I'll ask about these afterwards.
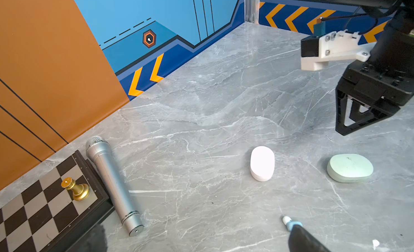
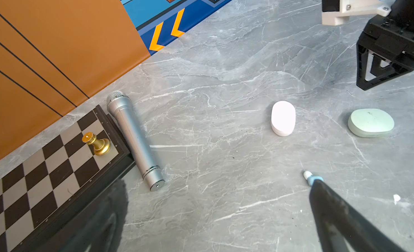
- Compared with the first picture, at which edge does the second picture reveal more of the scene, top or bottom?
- Bottom
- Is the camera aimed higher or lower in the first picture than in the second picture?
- Higher
